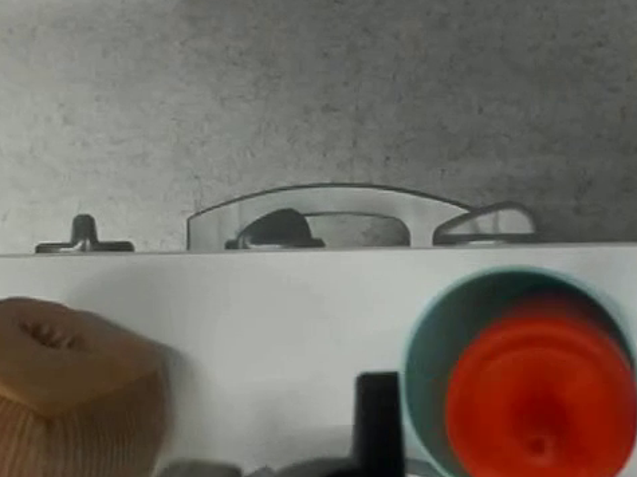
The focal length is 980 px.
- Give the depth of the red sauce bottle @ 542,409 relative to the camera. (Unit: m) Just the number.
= 0.188
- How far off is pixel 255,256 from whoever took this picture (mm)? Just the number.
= 288
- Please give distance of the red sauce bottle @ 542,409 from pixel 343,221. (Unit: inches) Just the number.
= 7.6
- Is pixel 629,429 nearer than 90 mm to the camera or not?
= no
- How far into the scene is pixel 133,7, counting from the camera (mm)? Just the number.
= 830
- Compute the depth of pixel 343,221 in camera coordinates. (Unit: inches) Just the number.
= 14.7
